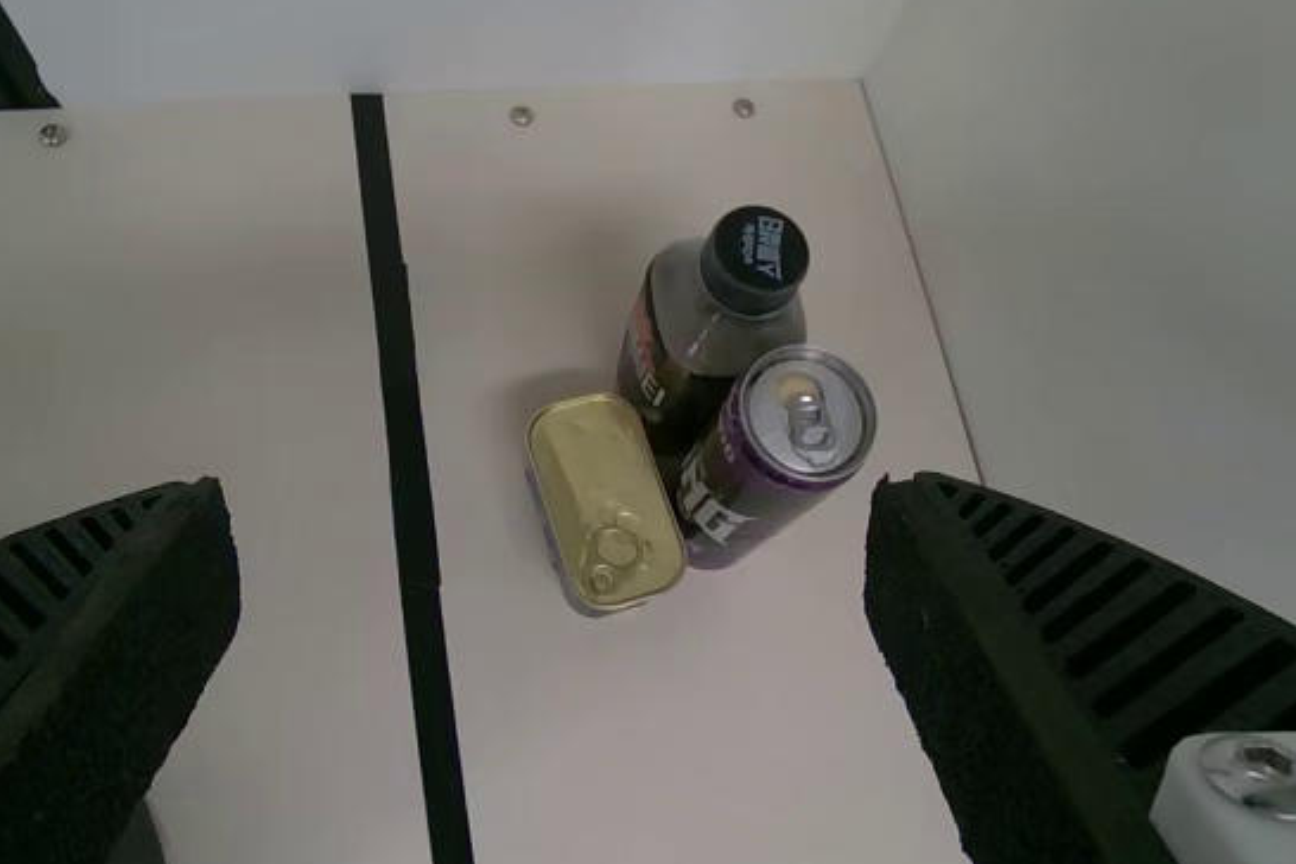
Point to a black-capped dark bottle. Answer: (x=689, y=350)
Give a pixel on the black tape, and its distance along the optical axis in meters. Answer: (x=409, y=447), 0.477 m
